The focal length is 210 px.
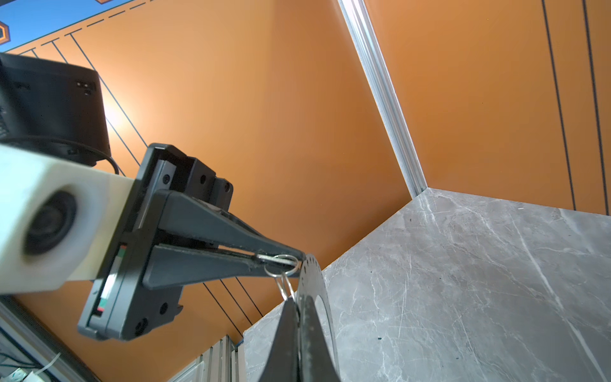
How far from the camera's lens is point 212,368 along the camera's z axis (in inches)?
20.55

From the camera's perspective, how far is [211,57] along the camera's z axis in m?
0.510

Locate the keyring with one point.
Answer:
(296, 260)

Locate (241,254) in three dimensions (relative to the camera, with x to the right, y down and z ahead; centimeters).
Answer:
(-3.2, 3.7, 12.2)

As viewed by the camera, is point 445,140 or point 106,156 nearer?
point 106,156

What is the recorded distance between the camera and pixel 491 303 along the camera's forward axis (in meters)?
0.350

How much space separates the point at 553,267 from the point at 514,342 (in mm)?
148

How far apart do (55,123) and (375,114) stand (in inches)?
26.69

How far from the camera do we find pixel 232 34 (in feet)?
1.700

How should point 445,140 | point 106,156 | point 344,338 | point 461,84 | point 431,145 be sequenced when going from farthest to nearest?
point 431,145
point 445,140
point 461,84
point 344,338
point 106,156

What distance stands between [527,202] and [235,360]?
0.765 m

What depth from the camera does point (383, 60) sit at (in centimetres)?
61.4

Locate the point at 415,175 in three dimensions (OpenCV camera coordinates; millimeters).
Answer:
(385, -28, 705)

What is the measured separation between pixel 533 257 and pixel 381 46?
561 millimetres

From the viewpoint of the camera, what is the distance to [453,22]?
427 millimetres

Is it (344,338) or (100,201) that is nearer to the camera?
(100,201)

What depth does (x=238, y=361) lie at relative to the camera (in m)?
0.525

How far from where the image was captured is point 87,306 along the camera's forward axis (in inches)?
4.27
